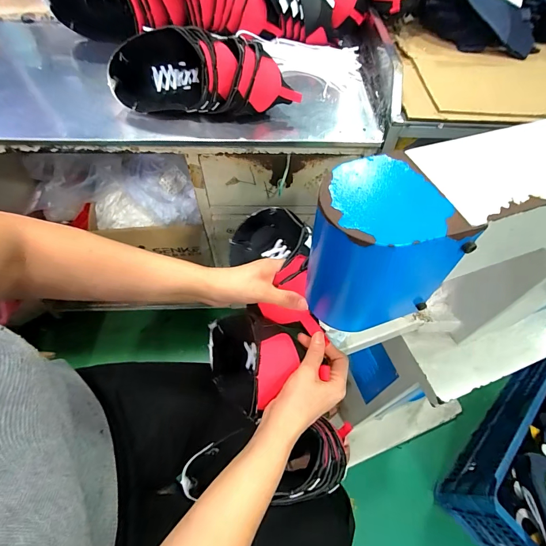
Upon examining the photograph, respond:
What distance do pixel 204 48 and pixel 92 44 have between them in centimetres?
46.1

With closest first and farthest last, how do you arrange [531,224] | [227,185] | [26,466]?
[26,466] < [531,224] < [227,185]

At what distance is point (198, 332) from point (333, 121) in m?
0.92

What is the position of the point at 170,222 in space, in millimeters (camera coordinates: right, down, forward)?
(-319, -163, 1027)

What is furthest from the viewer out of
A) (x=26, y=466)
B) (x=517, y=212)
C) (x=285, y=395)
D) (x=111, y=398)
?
(x=111, y=398)

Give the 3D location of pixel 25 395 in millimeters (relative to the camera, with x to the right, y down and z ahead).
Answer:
(-157, 77, 222)

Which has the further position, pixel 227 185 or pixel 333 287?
pixel 227 185

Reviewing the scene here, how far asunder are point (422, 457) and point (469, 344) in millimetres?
884

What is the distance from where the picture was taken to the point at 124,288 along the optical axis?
37.1cm

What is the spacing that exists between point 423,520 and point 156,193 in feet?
4.32

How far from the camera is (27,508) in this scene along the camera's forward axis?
0.610ft

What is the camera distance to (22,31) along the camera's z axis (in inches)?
41.27

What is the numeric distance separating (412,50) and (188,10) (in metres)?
0.54

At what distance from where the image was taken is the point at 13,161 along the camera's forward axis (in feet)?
3.38

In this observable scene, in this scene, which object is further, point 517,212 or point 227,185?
point 227,185

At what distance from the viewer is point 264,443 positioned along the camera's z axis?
1.087 feet

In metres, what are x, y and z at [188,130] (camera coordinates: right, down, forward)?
(-0.161, -0.275, 0.609)

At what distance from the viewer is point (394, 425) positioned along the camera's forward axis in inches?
40.53

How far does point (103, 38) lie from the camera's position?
31.64 inches

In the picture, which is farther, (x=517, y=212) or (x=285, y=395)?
(x=285, y=395)

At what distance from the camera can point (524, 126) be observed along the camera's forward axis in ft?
0.92

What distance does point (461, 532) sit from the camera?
0.97 meters

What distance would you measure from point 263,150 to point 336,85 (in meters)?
0.27
